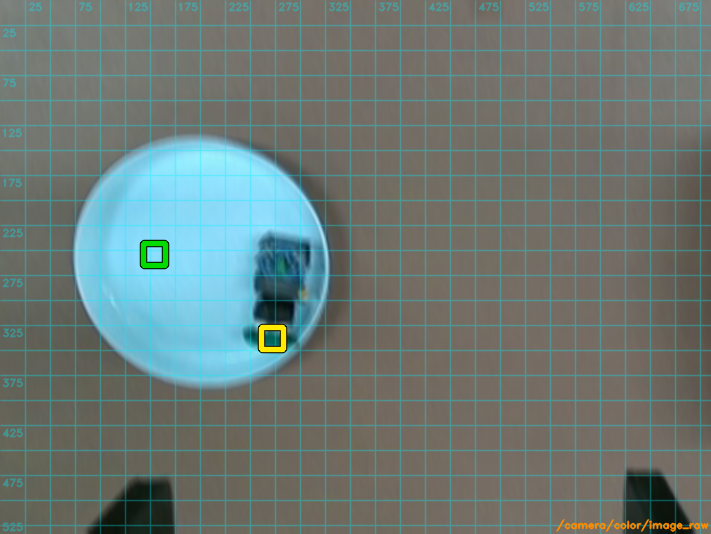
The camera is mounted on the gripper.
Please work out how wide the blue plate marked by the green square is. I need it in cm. 18.6
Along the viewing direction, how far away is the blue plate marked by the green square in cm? 56.7
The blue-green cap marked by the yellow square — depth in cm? 55.0
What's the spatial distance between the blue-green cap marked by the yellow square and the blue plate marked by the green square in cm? 11.2
